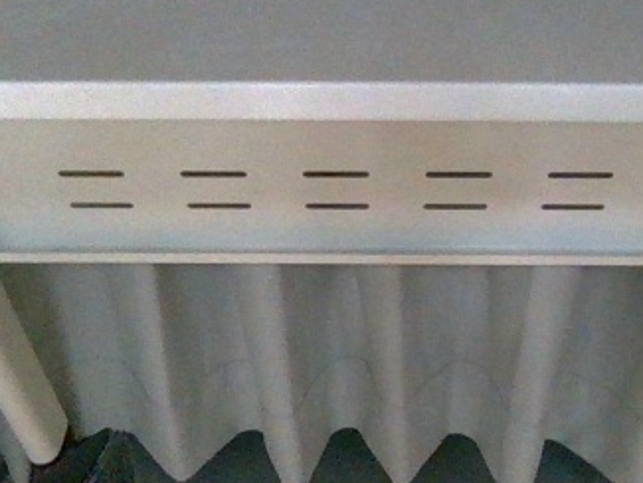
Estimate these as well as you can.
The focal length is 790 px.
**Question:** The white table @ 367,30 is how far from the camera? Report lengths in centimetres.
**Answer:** 43.4

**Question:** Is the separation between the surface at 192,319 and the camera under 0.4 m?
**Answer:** no

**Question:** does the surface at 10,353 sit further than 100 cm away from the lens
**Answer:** no

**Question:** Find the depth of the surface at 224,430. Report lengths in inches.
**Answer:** 31.0

